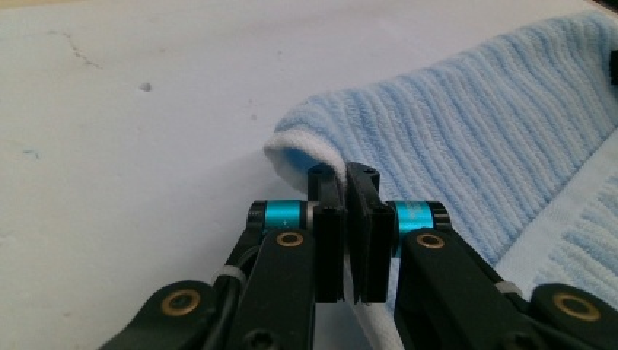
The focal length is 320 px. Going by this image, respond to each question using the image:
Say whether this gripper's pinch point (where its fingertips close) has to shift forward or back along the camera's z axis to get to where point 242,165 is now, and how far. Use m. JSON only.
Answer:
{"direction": "forward", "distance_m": 0.035}

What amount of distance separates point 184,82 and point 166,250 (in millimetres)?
98

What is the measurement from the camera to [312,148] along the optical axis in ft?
0.35

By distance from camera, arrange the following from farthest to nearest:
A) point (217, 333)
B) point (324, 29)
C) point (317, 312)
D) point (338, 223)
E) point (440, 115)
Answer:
point (324, 29), point (440, 115), point (317, 312), point (338, 223), point (217, 333)

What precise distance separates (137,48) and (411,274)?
0.19 metres

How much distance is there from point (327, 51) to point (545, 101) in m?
0.14

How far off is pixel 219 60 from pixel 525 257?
189 mm

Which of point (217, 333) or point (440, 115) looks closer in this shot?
point (217, 333)

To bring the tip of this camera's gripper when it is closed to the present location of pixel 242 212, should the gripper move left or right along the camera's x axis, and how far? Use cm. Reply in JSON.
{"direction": "left", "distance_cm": 3.8}

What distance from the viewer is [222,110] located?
0.17 meters

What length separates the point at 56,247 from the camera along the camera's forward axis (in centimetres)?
11.2

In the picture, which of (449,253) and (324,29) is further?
(324,29)

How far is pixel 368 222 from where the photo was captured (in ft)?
0.25

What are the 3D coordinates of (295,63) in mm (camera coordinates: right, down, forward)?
(-9, -72, 204)

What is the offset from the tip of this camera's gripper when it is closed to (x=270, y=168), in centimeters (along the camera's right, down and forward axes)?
(-2.8, -1.1, 3.8)

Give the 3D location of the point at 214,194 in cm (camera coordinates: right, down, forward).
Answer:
(-4.1, 0.8, 13.7)

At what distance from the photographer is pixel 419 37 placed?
0.26 metres

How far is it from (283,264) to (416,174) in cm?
10.3

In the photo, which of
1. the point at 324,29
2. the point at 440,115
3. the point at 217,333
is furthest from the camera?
the point at 324,29

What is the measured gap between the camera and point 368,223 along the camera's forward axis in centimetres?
7.7

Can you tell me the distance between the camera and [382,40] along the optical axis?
0.24 metres

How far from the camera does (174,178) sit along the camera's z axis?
0.14 metres

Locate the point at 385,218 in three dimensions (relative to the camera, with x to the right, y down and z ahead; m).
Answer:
(0.019, 0.010, 0.077)

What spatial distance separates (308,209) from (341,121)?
6.9cm

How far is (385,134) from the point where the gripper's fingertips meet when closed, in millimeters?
53

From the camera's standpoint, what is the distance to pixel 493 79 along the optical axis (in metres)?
0.19

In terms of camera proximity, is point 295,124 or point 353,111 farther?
point 353,111
